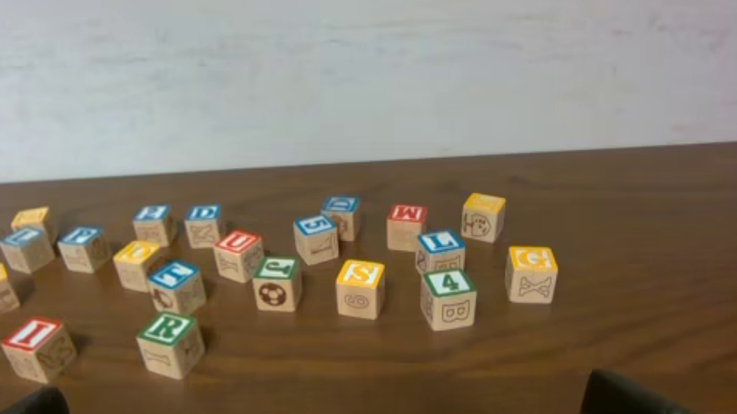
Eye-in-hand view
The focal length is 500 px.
Q: Is the block at column 39, row 348's width under 30 millimeters?
A: No
Q: camera to the block at column 39, row 348 distance pls
A: Close to 327 millimeters.
